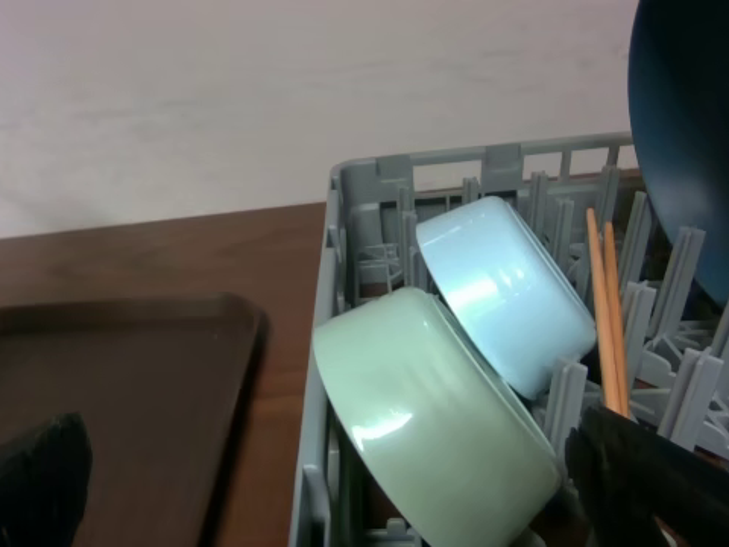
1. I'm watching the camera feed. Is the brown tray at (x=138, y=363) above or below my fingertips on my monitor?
above
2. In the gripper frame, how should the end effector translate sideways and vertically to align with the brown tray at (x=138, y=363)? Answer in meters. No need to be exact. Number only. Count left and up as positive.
(0.15, -0.16)
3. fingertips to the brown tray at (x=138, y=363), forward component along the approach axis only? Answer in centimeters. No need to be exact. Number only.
25
